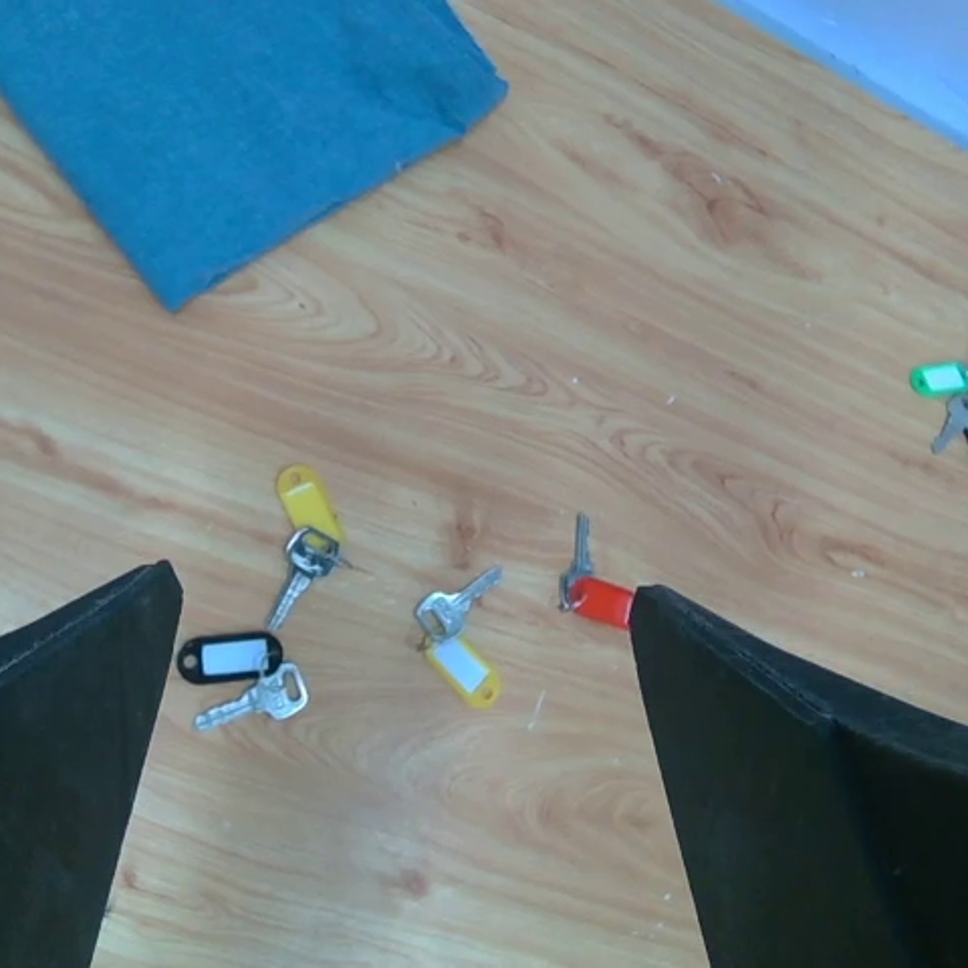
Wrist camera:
**Would 'it's to the right of the black key near 210,656' be a correct hint for locating the red-tagged key near 599,599 in this photo?**
yes

**Does the black key near 210,656 come after or before the image centre in a right-to-left scan?**
after

**Quick one, camera's view: which side of the red-tagged key near 599,599 is farther from the gripper, left or right?**
right

